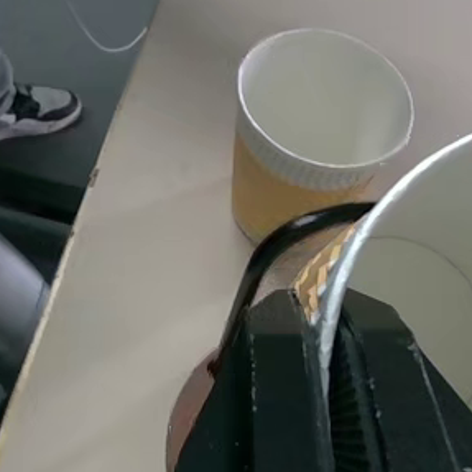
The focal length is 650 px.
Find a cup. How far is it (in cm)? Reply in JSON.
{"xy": [326, 106], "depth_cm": 29.3}
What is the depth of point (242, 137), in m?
0.261
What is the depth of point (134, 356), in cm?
27.9
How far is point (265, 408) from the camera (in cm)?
6.4
